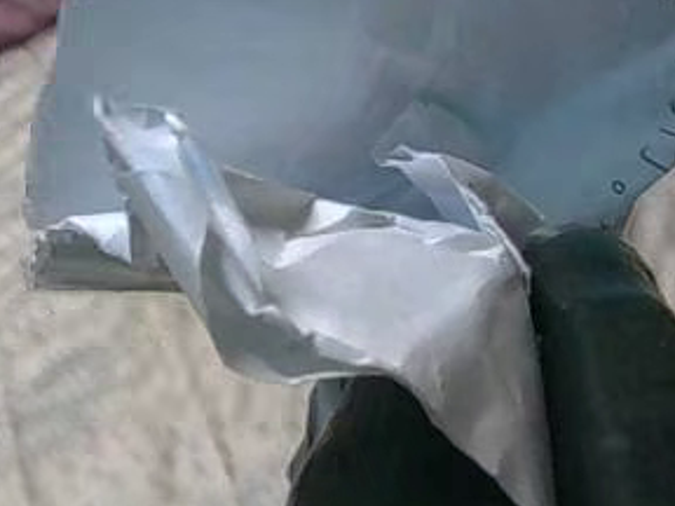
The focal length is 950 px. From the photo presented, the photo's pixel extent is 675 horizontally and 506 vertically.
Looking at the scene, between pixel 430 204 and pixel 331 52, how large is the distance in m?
0.021

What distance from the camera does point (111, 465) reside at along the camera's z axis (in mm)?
513

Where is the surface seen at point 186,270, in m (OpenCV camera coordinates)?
(-0.011, 0.001, 0.072)

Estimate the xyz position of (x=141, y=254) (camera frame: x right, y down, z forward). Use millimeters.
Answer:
(-17, 0, 88)

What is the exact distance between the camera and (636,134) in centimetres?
10.7

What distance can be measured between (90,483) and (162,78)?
1.423 ft

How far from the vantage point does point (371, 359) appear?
6.3cm

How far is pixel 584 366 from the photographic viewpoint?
2.62 inches

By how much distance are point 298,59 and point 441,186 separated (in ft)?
0.073

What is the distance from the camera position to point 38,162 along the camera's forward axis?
0.108 metres

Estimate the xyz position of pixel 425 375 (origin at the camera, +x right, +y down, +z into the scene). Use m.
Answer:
(0.006, 0.008, 0.062)

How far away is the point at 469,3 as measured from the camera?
0.102 m

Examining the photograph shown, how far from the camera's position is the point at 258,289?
70 mm

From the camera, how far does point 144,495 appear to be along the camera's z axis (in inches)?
19.47

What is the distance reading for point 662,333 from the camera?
0.069 metres

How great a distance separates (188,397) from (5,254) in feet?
0.647

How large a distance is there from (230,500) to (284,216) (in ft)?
1.385

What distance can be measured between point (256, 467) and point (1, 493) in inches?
5.02
